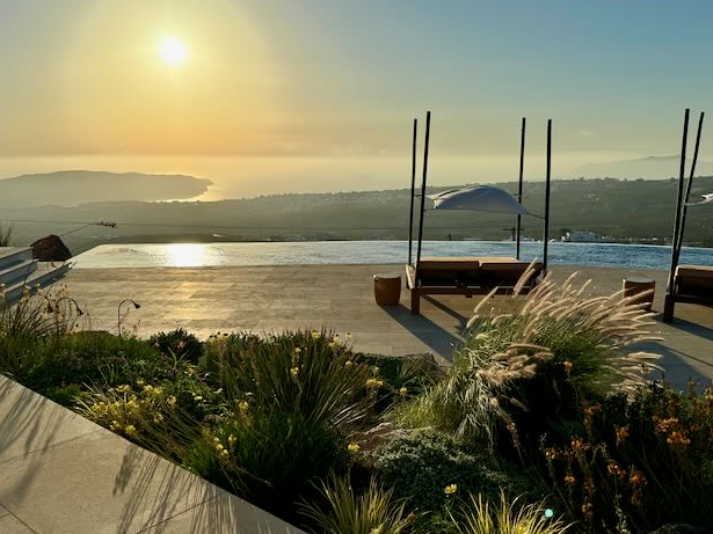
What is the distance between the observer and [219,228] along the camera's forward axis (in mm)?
19030

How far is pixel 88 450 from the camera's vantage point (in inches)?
130

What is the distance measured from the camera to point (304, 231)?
64.4ft

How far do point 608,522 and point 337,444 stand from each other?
1.46m

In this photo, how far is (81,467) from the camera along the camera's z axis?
3078 millimetres

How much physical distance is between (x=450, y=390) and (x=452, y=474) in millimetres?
879

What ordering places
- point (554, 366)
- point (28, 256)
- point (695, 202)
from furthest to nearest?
point (28, 256) → point (695, 202) → point (554, 366)

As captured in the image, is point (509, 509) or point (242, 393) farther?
point (242, 393)

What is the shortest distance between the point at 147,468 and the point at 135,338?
10.2 feet

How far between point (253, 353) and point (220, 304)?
5.34 metres

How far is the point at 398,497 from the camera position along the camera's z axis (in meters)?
3.19

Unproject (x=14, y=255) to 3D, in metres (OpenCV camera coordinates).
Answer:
(-7.04, -0.23, 12.58)

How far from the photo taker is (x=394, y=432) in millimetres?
3797

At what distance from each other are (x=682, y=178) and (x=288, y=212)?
23.6 meters

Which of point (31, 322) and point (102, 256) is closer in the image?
point (31, 322)

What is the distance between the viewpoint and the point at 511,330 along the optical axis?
4.33 m

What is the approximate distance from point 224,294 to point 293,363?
6390mm

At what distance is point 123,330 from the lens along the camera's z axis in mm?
7645

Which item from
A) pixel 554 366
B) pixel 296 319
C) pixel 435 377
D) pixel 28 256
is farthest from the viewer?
pixel 28 256

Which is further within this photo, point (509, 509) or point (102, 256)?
point (102, 256)

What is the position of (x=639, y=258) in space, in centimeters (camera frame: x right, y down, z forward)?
(659, -18, 1418)

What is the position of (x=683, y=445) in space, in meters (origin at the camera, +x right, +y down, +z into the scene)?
(1.58, 0.86, 2.91)

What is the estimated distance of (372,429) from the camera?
157 inches
